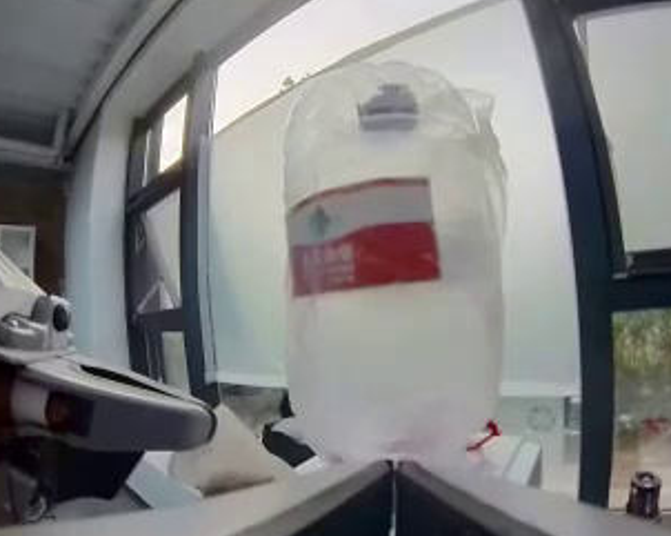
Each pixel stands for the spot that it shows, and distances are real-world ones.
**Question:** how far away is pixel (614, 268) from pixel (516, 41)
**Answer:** 0.720m.

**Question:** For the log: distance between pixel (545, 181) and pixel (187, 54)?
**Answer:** 2.047m.

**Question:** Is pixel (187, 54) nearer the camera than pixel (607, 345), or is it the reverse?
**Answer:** Pixel (607, 345).

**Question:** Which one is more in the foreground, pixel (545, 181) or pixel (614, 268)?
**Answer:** Pixel (614, 268).

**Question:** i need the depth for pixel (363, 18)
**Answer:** 1.166m.

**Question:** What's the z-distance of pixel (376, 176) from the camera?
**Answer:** 0.303m.

